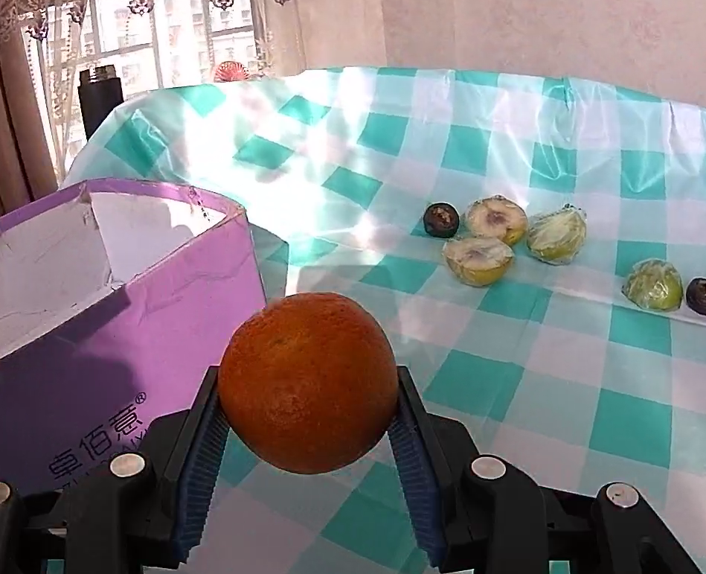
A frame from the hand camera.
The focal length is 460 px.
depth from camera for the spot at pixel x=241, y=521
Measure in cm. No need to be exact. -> roughly 21 centimetres
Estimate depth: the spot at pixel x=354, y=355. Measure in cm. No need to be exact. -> roughly 10 centimetres
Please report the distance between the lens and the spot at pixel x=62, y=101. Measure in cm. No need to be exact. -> roughly 86 centimetres
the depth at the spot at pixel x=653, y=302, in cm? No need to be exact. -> roughly 33 centimetres
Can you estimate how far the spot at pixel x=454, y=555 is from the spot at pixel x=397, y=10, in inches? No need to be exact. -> roughly 41 inches
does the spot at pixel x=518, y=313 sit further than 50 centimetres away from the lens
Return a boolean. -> false
